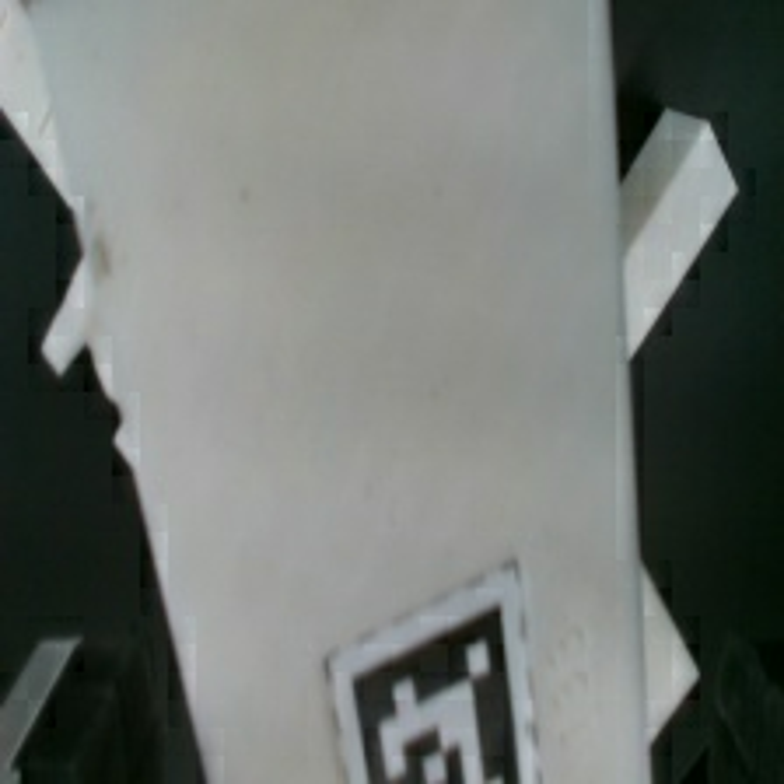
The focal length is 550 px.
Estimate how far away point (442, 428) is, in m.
0.07
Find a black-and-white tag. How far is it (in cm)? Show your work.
Location: (439, 694)
Endpoints: (335, 690), (527, 673)
Apparent size = √((527 − 335)² + (690 − 673)²) = 193 px
Physical size ≈ 2.5 cm
Distance from the camera = focal length × physical size ÷ apparent size = 550 × 2.5 ÷ 193 = 7.1 cm
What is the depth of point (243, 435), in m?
0.06
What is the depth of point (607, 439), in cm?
6.8
